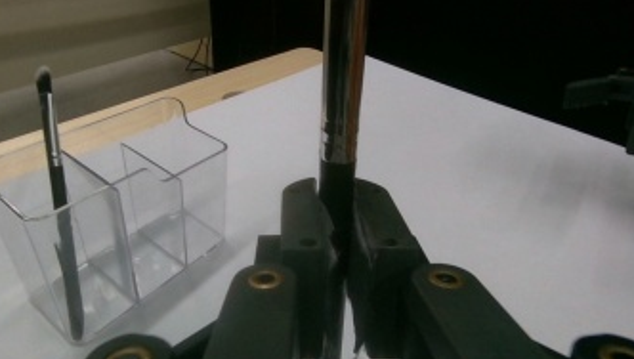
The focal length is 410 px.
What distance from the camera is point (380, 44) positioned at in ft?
4.113

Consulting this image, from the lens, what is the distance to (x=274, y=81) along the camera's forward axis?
62.6cm

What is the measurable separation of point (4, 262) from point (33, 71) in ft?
4.379

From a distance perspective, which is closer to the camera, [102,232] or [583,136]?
[102,232]

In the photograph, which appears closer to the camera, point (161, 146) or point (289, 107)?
point (161, 146)

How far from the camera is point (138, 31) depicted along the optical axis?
5.217 feet

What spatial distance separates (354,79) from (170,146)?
0.784 ft

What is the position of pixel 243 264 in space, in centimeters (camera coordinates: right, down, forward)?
(-5.4, 6.3, 30.1)

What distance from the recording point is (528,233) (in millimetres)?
382

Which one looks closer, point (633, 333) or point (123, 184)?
point (123, 184)

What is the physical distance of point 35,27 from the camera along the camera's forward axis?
1261 mm

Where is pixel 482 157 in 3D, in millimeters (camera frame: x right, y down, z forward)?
(187, -25, 481)

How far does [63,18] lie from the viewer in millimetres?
1325

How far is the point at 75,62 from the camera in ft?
4.663

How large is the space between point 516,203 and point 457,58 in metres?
0.783

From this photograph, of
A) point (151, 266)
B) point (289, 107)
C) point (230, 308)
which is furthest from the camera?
point (289, 107)

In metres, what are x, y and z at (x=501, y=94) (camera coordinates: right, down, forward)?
(0.458, -0.212, 1.062)

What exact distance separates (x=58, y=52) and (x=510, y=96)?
141.0cm

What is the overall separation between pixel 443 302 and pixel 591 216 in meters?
0.430

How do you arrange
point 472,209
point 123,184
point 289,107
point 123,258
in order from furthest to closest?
1. point 289,107
2. point 472,209
3. point 123,258
4. point 123,184

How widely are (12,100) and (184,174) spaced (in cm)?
183.8

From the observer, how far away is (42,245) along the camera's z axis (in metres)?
0.182

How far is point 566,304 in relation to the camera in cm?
31.9
